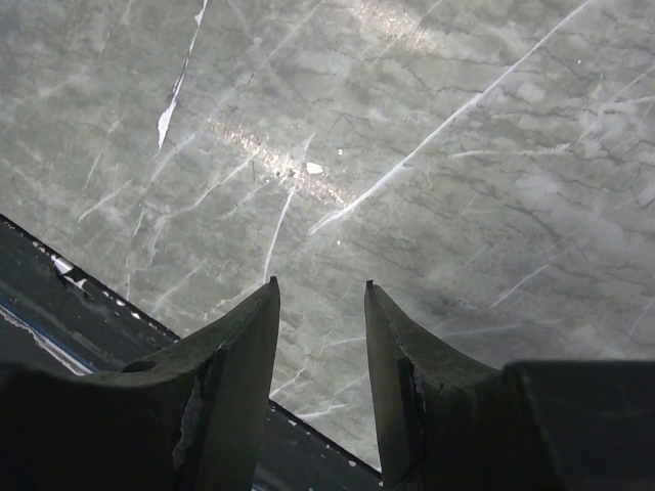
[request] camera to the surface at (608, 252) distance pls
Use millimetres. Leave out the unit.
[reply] 166
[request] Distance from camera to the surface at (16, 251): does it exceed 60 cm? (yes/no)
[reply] no
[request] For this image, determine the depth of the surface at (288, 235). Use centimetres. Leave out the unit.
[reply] 20.8
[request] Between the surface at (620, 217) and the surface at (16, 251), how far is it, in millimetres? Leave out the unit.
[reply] 350
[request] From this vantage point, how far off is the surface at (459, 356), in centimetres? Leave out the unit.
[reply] 8.2
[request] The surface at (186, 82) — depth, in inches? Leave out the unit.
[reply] 8.1
